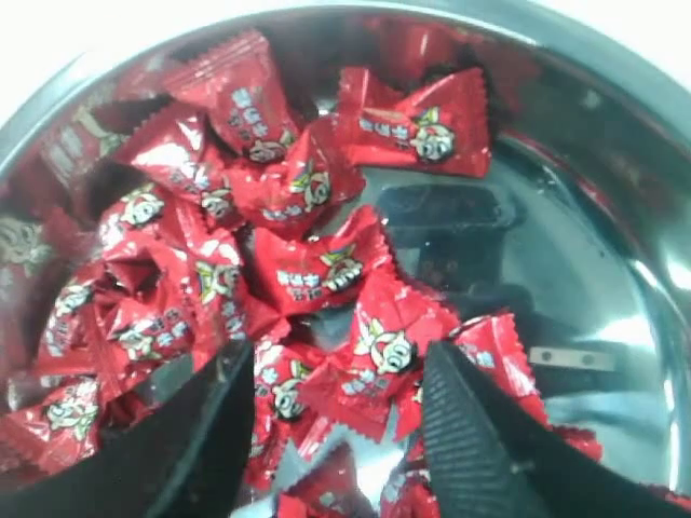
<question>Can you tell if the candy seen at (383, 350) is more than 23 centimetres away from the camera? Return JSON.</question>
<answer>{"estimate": false}</answer>
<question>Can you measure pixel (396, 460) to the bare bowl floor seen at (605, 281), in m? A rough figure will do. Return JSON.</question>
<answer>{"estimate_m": 0.07}</answer>
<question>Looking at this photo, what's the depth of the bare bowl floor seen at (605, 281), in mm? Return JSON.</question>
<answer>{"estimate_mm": 140}</answer>
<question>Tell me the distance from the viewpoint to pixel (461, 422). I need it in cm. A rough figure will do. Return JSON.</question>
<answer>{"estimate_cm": 9}</answer>
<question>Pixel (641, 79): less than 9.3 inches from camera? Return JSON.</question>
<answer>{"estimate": true}</answer>
